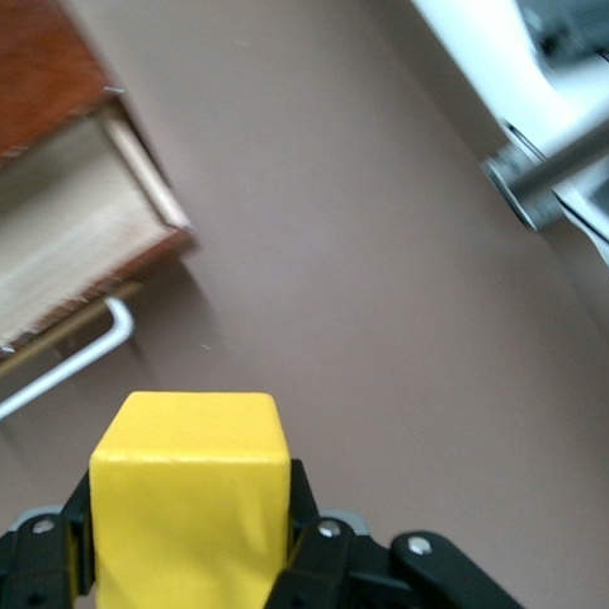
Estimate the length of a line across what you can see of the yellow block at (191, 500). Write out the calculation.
Actual size ≈ 5.2 cm
Endpoints: (91, 500), (288, 500)
Apparent size = 288 - 91 = 197 px
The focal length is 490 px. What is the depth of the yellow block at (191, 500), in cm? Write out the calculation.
Distance from the camera = focal length * actual size / apparent size = 490 * 5.2 / 197 = 12.9 cm
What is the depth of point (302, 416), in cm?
53.1
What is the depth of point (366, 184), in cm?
55.4
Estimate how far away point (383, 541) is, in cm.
51.5
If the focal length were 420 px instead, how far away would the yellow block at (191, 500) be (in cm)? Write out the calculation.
Distance from the camera = focal length * actual size / apparent size = 420 * 5.2 / 197 = 11.1 cm
